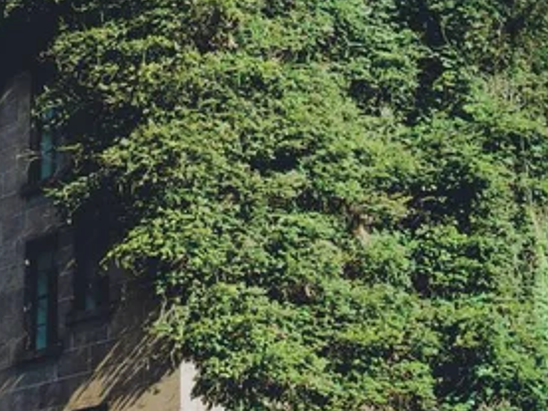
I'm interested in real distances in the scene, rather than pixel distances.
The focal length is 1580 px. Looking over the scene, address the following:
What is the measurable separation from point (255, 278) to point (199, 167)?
1592 millimetres

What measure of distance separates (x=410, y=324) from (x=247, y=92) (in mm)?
3692

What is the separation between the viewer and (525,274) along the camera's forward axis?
21612 millimetres

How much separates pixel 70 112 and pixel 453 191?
5.31 metres

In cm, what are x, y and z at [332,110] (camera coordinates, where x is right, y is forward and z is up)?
(78, 2106, 126)

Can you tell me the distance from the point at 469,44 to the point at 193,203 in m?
5.15

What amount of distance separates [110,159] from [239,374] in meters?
3.16

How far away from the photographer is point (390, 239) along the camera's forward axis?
21.0m

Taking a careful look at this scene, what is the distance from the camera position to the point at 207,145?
65.9ft

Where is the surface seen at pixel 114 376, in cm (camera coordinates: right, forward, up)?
(-208, 2055, -222)

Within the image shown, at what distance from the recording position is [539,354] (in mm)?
20964

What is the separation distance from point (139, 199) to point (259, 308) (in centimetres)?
206

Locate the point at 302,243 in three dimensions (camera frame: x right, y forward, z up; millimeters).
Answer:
(369, 20414, -485)

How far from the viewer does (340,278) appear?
20.7 m

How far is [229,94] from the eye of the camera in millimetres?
20441

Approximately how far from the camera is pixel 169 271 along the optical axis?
19.8m

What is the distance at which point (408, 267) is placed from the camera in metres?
21.1

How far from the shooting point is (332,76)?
2145 centimetres
